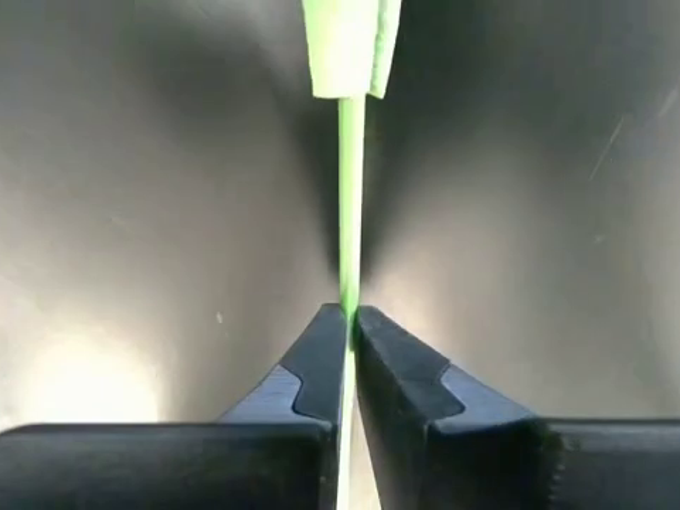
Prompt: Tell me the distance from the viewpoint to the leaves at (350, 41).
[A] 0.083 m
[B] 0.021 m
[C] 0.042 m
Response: [A]

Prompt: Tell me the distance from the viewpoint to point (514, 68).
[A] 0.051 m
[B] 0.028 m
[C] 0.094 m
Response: [C]

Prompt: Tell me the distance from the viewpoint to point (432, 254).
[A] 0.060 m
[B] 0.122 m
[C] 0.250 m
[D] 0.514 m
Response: [B]

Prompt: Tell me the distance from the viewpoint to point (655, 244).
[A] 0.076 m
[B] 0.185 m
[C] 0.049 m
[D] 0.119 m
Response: [D]

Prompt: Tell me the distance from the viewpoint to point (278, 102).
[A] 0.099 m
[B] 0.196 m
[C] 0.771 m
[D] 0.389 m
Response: [A]

